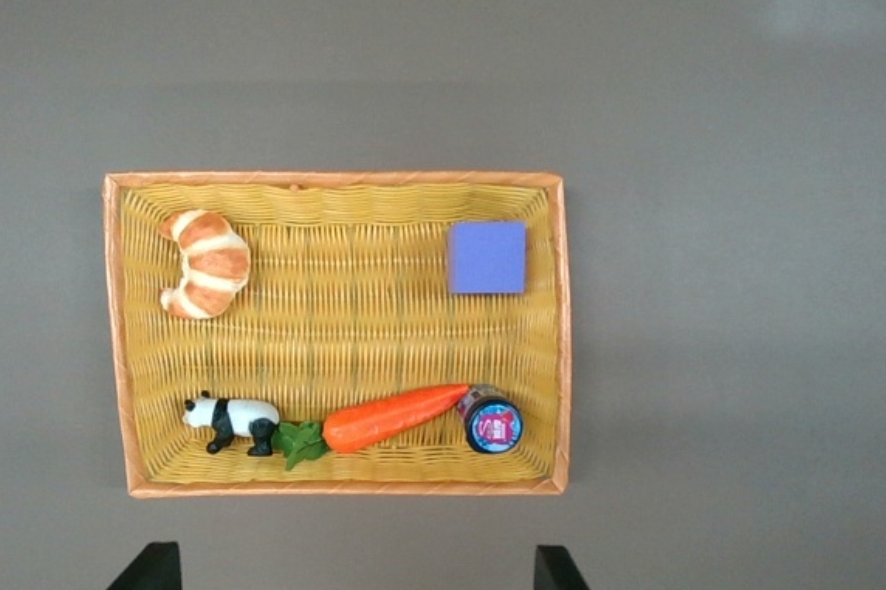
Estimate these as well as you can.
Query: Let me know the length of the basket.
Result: around 39.7 cm
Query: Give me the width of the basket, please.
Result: around 27.7 cm
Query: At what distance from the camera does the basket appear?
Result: around 58.1 cm
